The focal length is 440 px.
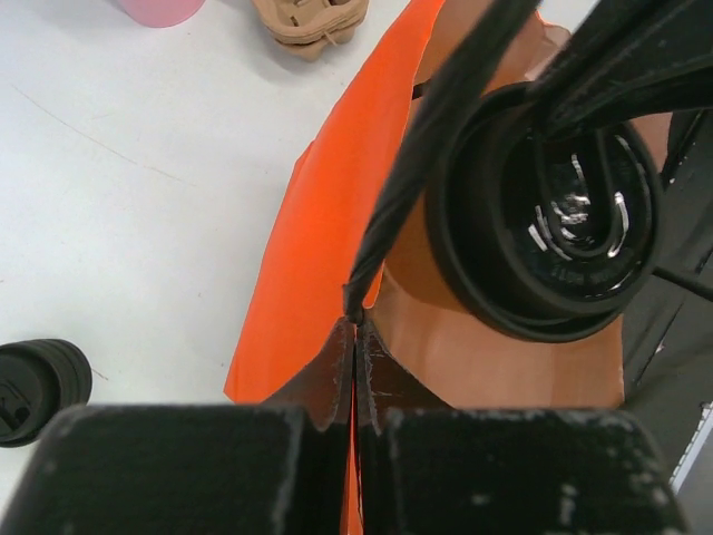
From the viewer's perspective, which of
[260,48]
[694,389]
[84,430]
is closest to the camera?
[84,430]

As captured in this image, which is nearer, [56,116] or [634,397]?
[634,397]

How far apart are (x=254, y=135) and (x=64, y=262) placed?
0.770 feet

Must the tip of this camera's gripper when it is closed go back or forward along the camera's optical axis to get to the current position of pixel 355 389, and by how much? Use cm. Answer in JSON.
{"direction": "back", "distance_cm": 6.1}

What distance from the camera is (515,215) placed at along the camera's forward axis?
0.426 feet

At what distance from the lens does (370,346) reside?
11.4 cm

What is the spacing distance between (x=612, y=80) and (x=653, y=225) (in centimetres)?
6.0

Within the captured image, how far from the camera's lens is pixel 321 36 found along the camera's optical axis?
404 millimetres

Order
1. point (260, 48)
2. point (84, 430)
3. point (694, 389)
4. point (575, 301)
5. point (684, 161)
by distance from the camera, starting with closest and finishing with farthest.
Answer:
point (84, 430) < point (575, 301) < point (694, 389) < point (684, 161) < point (260, 48)

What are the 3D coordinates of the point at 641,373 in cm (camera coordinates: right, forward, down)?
(24.6, 37.6, 9.2)

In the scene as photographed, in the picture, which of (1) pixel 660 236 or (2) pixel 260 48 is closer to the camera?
(1) pixel 660 236

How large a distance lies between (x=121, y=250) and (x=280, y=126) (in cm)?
20.5

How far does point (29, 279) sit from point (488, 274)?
19.12 inches

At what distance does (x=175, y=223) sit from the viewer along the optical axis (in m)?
0.436

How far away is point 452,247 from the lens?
13.6 centimetres

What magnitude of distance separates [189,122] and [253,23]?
0.432 feet

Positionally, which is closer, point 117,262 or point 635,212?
point 635,212

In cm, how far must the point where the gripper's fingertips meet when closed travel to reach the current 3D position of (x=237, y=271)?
29.9

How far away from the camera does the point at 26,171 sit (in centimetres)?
45.9

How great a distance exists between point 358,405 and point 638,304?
1.302ft

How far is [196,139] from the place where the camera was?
1.482ft

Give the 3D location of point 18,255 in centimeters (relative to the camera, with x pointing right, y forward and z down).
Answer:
(-35.6, 44.1, -1.4)

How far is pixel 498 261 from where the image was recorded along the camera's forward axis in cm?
12.7

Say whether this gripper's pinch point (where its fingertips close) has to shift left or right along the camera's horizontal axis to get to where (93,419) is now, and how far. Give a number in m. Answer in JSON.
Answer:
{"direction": "left", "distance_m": 0.019}

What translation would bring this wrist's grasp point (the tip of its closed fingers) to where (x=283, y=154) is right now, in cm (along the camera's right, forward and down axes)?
(-7.8, 29.3, -13.5)

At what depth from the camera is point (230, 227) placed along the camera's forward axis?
43.2cm

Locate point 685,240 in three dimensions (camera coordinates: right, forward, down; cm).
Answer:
(30.0, 39.5, -2.7)
